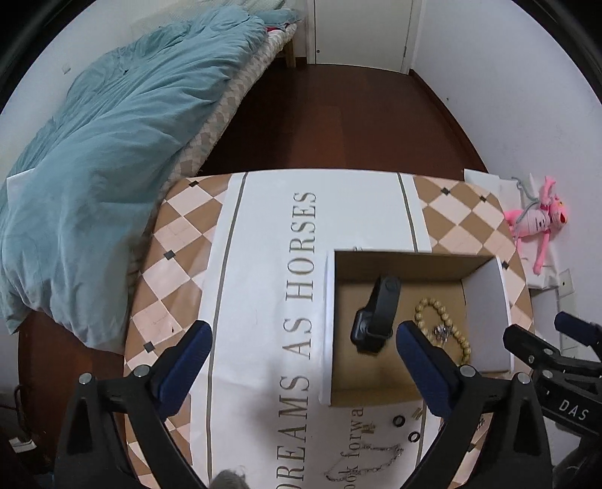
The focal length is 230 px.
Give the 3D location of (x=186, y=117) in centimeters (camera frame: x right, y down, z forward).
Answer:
(-20.3, -24.2, 31.4)

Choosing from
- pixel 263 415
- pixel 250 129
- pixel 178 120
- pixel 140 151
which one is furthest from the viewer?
pixel 250 129

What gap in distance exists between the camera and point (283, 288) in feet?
0.798

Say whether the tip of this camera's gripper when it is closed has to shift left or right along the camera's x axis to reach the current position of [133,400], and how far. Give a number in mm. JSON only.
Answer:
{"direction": "left", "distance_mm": 53}

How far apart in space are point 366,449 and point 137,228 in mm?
376

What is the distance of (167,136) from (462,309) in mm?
474

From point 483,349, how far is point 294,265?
235 millimetres

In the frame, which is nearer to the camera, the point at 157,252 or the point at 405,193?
the point at 157,252

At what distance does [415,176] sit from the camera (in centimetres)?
30.7

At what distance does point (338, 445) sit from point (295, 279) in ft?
0.608

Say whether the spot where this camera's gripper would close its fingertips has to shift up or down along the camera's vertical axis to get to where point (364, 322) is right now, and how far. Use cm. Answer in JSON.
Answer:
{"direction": "down", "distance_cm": 2.9}

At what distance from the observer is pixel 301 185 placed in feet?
0.993

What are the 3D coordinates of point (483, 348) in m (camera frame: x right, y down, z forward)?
(0.193, 0.099, 0.174)

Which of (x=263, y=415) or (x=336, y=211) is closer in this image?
(x=263, y=415)

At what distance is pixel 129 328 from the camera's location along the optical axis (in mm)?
221

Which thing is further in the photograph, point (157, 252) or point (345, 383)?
point (157, 252)

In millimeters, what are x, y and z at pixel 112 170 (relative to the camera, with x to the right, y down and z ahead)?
(-235, -105, 199)

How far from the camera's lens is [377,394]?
16.5 cm

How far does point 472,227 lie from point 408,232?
115 mm

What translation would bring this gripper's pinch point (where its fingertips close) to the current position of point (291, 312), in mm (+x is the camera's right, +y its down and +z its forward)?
(-11, 24, 101)

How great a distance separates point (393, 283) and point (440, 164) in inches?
42.94

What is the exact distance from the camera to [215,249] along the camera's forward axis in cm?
26.6

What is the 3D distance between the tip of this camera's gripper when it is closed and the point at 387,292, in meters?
0.087

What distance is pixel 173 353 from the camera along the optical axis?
77 mm

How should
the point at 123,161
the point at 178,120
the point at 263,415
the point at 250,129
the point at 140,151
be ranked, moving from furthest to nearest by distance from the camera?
the point at 250,129 > the point at 178,120 > the point at 140,151 > the point at 123,161 > the point at 263,415

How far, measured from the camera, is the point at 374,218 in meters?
0.277

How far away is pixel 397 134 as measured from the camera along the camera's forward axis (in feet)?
3.385
